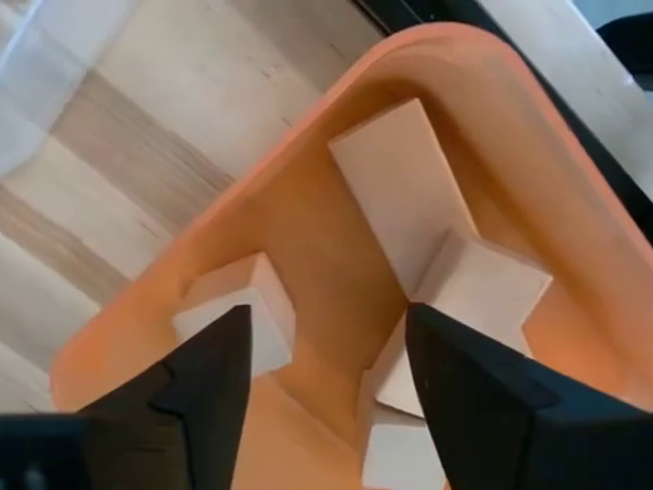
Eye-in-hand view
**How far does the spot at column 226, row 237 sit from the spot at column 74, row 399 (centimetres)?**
~7.3 centimeters

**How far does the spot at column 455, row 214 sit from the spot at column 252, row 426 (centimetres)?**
~12.4 centimeters

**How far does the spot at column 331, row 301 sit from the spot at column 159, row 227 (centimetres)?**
~7.0 centimeters

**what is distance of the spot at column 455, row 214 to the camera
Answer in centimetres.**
~14.0 centimeters

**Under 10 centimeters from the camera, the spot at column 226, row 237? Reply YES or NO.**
NO

